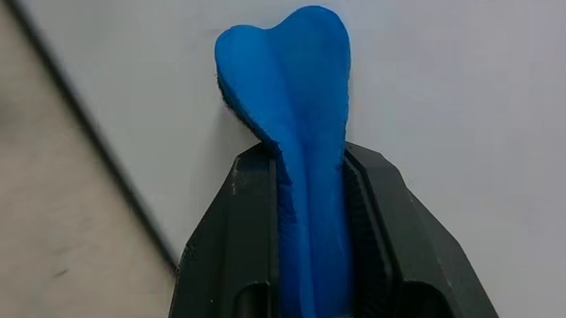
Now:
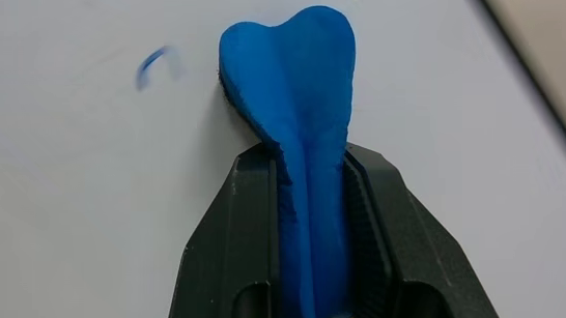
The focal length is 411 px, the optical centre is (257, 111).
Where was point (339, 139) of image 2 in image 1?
on the gripper
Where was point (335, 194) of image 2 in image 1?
on the gripper
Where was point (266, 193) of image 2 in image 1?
on the gripper
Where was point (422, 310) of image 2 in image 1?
on the gripper
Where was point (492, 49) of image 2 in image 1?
out of view
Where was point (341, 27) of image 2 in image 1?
on the gripper
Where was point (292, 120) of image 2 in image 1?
moved
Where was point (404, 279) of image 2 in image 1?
on the gripper
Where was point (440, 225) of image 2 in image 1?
on the gripper
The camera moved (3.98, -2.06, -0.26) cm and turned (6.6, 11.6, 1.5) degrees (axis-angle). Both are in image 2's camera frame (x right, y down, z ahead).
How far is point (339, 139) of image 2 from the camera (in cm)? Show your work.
Same point in image 1: it moves with the camera, so can't triangulate
Depth by eye: about 8.4 cm
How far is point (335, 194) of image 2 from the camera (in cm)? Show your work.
Same point in image 1: it moves with the camera, so can't triangulate
Depth by eye: about 7.9 cm
